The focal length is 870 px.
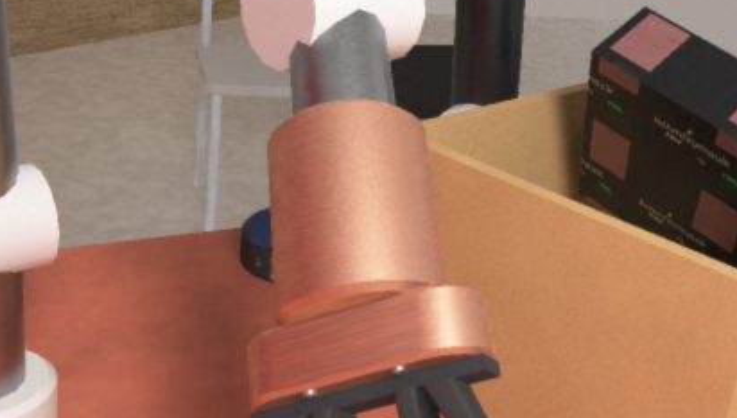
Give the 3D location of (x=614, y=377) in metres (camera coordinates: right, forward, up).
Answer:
(0.139, 0.487, -0.096)

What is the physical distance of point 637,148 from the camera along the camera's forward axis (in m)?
0.63

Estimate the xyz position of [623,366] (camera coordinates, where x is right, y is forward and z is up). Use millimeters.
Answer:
(143, 481, -89)

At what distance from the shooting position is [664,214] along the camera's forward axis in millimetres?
660

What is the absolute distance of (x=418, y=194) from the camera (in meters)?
0.33

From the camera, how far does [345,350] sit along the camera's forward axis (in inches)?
12.05

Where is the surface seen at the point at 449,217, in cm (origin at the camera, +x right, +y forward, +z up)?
(5.1, 54.7, -0.6)

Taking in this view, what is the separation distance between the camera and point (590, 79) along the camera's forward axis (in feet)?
2.05

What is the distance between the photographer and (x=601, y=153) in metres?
0.68

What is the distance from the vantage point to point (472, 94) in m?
0.73

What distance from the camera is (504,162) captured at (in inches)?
26.37

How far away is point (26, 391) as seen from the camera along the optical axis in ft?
1.70

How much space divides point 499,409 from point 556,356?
65mm

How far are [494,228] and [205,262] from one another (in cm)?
30.0
